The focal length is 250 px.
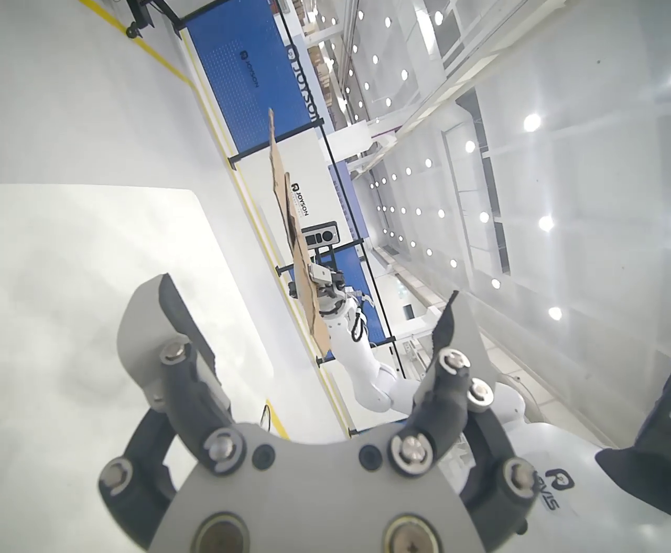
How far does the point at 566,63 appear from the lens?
267.8 cm

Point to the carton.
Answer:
(292,236)

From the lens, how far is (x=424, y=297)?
654.5 cm

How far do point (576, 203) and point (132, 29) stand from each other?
510.4 cm

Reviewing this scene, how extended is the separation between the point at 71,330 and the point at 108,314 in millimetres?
55

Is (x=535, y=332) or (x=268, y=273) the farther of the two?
(x=535, y=332)

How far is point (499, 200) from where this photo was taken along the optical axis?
4336mm

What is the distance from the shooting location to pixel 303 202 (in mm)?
3065

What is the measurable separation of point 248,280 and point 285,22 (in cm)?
300.4

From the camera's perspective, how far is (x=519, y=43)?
3088mm

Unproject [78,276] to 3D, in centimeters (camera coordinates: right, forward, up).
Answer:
(-30.5, 29.9, 0.6)

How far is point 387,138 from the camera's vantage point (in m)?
5.590

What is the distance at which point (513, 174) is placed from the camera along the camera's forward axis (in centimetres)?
392.1

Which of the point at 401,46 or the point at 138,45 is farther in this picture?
the point at 401,46

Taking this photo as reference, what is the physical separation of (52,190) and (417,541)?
46.6 cm

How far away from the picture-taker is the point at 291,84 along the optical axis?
270.5 centimetres

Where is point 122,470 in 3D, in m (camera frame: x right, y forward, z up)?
(-0.054, 0.063, -0.052)
